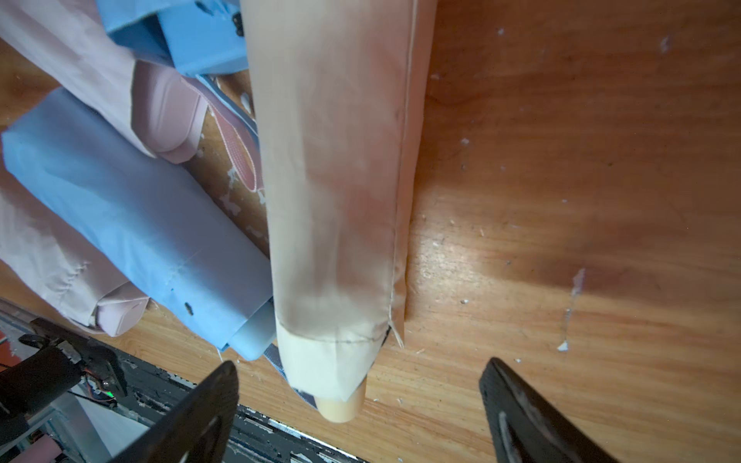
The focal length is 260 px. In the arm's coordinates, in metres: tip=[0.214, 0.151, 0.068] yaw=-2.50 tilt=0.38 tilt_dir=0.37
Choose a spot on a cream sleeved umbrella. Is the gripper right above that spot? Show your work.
Cream sleeved umbrella: pixel (333, 180)
Where the gripper would land: (375, 347)
Offset right in the picture ≈ -0.014 m
Offset up in the picture ≈ 0.064 m
Picture right, in the arm's axes = (cos(yaw), sin(yaw)) = (cos(-2.50), sin(-2.50)) = (-0.801, -0.598)
Picture up, in the arm's axes = (-sin(yaw), cos(yaw)) = (0.598, -0.801)
Move = offset right × picture right + offset up × picture up = -0.014 × (-0.801, -0.598) + 0.064 × (0.598, -0.801) = (0.049, -0.043) m
New position = tip + move = (0.214, 0.151) + (0.049, -0.043) = (0.263, 0.108) m
Distance to move = √(0.049² + (-0.043)²) = 0.065 m
Lined up (within 0.02 m)? 0.065 ≥ 0.02, so no
